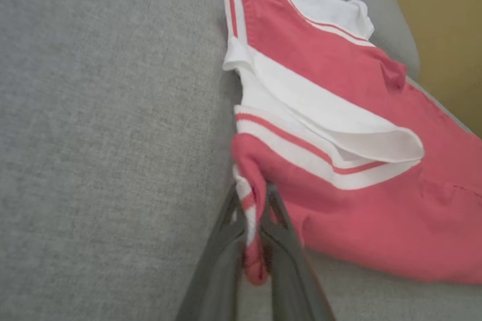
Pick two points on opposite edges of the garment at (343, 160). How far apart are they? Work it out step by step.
Physical span ≈ 22.1 cm
Edges: (227, 22), (445, 280)
Span in the image = √((445 - 227)² + (280 - 22)²) = 338 px
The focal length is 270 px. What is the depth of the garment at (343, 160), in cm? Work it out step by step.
Depth = focal length × physical span / span in the image = 270 × 22.1 / 338 = 17.7 cm
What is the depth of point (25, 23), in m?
0.10
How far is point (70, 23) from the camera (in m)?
0.12
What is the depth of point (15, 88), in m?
0.09
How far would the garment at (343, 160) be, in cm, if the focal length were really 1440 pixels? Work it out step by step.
Depth = focal length × physical span / span in the image = 1440 × 22.1 / 338 = 94.2 cm
